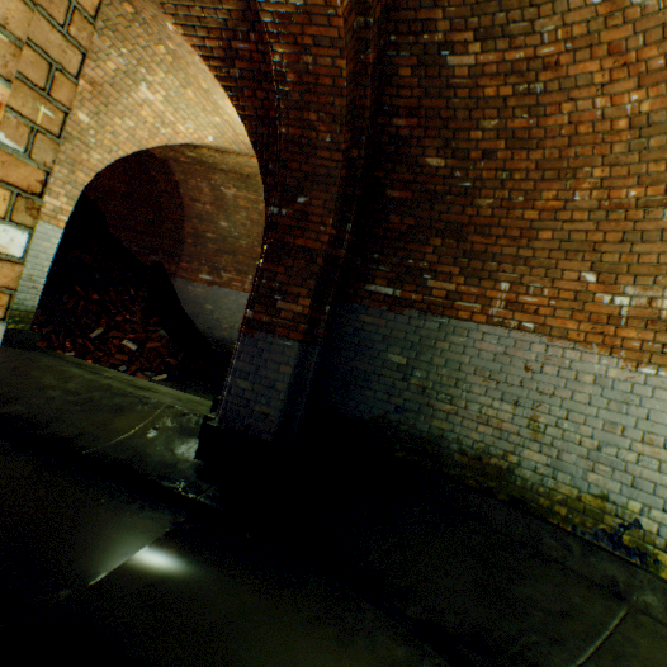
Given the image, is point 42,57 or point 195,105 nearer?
point 42,57

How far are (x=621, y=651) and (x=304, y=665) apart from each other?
6.99ft

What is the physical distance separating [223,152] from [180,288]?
4.25m

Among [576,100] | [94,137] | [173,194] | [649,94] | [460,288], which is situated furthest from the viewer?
[173,194]

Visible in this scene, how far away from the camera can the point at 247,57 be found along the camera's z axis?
428 centimetres

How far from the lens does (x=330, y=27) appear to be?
10.3ft

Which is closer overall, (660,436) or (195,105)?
(660,436)

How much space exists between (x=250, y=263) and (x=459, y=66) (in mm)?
7561

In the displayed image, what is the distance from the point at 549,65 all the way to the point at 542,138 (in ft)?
1.96

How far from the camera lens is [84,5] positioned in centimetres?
114

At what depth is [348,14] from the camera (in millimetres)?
3113

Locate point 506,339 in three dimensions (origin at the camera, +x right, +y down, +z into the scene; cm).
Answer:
(178, 5, 420)

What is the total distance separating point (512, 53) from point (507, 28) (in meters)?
0.20

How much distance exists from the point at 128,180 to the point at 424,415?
9905 mm

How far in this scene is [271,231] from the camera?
4.41 meters

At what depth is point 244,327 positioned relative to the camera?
14.6 ft

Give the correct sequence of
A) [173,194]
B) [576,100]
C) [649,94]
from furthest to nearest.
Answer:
[173,194]
[576,100]
[649,94]

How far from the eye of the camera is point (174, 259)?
429 inches

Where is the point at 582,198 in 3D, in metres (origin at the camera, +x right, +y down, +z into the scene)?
(2.30, -1.26, 3.74)

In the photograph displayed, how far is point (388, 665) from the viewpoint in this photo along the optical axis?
250 cm

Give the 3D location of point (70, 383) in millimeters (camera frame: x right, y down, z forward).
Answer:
(-3357, 625, 5163)

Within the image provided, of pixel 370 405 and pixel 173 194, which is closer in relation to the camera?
pixel 370 405

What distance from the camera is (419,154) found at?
4344mm
